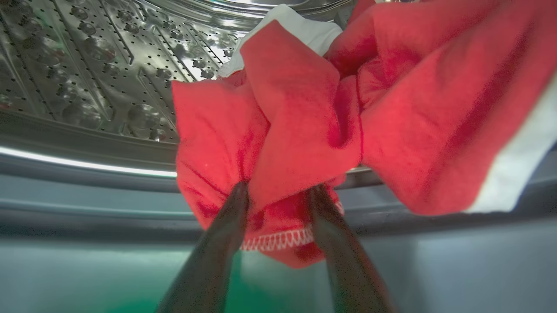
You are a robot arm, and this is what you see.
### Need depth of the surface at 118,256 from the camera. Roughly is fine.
About 9cm.

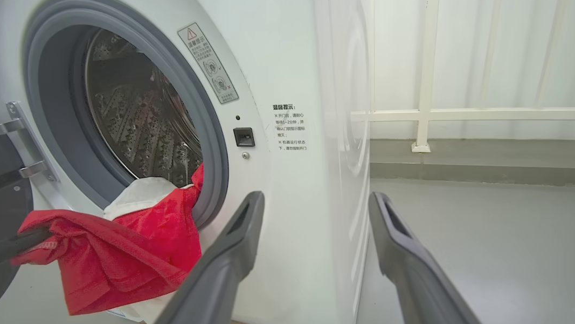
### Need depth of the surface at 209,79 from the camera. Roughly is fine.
About 27cm.

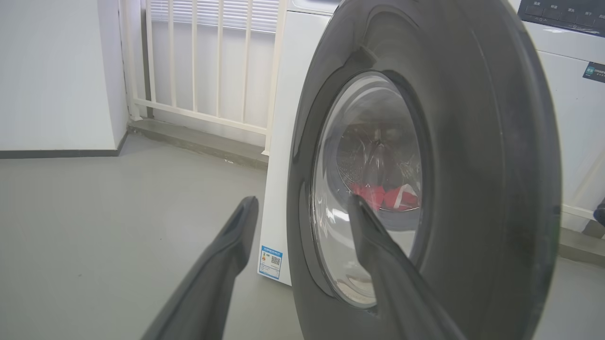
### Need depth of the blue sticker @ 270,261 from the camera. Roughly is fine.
About 66cm.

